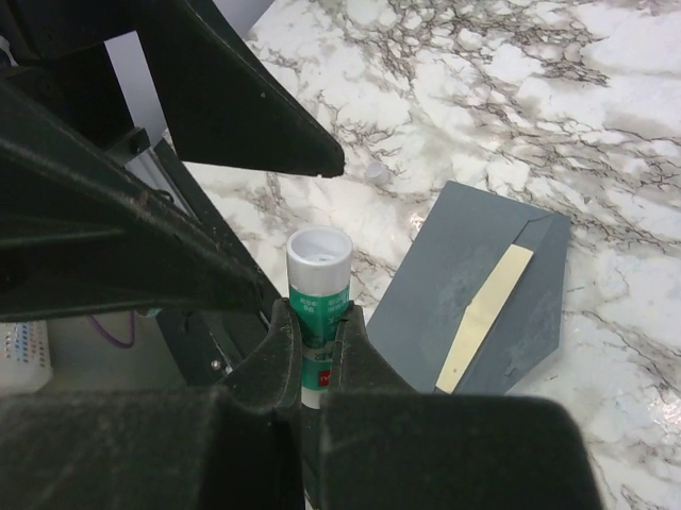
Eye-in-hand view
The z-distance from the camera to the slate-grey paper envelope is 39.6cm.
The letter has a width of 2.6cm.
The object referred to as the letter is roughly 14.5cm long.
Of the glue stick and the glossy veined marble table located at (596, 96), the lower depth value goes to the glue stick.
